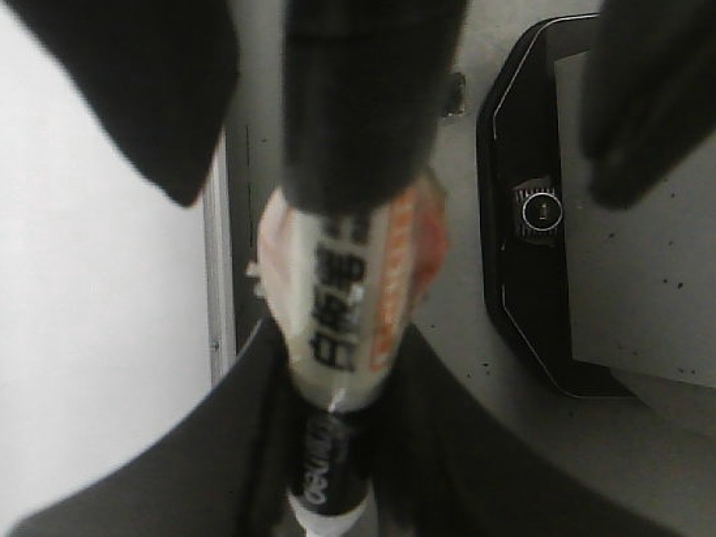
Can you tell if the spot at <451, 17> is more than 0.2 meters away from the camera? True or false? False.
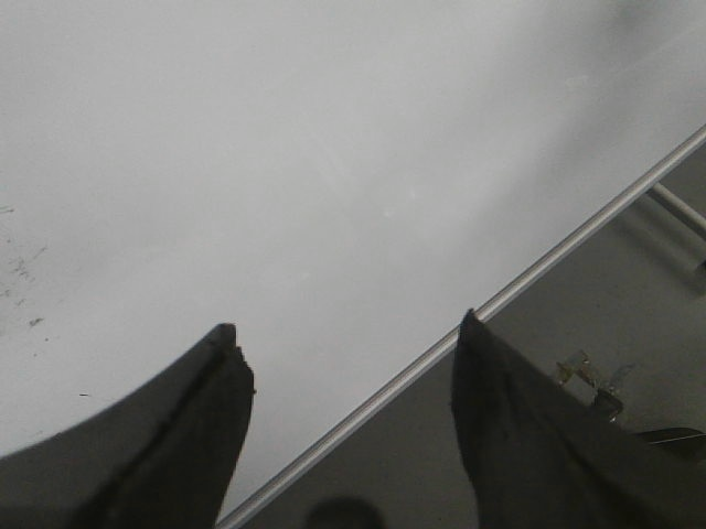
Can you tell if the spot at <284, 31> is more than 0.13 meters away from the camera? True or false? True.
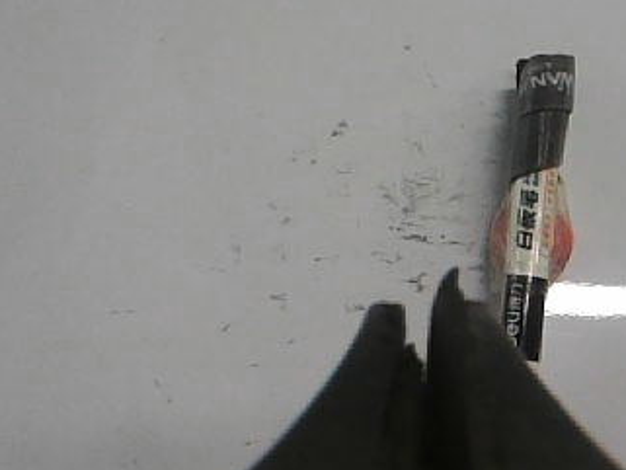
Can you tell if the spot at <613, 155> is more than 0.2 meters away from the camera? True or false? True.
